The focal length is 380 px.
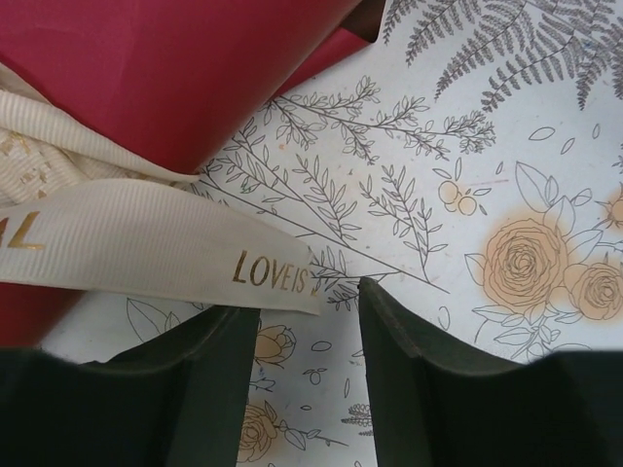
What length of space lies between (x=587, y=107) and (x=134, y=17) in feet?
0.59

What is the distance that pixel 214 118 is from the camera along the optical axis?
0.11m

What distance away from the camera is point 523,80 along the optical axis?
16.2 cm

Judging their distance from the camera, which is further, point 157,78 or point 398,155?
point 398,155

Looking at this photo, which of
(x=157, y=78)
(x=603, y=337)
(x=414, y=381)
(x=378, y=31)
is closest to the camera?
(x=414, y=381)

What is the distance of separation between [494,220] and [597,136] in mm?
60

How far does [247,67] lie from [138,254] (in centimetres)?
5.8

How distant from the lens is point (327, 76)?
0.498ft

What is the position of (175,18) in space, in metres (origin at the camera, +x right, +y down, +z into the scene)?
(-0.032, -0.051, 0.088)

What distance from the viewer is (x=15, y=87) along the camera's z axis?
0.269 ft

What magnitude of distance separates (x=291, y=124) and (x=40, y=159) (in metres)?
0.09

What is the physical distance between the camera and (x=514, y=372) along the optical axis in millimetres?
41

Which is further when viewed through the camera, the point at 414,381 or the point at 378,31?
the point at 378,31

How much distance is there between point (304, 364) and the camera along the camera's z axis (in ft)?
0.52

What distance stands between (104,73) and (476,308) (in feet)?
0.52

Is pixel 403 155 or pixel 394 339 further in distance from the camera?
pixel 403 155

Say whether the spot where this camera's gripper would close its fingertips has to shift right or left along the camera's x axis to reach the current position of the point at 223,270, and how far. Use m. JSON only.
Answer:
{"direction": "left", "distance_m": 0.022}

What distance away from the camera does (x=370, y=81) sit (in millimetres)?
154

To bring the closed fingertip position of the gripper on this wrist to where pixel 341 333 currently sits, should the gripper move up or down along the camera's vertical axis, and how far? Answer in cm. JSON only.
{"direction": "down", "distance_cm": 2.1}

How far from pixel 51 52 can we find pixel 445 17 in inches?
5.62

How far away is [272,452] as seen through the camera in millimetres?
161

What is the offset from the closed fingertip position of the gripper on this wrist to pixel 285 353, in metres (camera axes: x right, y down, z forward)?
(-0.009, 0.029, 0.009)

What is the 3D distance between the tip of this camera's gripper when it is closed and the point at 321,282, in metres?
0.01

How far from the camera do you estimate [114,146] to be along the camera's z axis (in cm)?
9.3

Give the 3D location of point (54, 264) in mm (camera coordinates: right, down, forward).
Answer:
(-50, 5, 73)

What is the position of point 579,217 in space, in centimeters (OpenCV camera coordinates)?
(12.0, -0.9, 17.0)

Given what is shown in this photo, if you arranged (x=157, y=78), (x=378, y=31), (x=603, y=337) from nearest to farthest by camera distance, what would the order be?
(x=157, y=78), (x=378, y=31), (x=603, y=337)
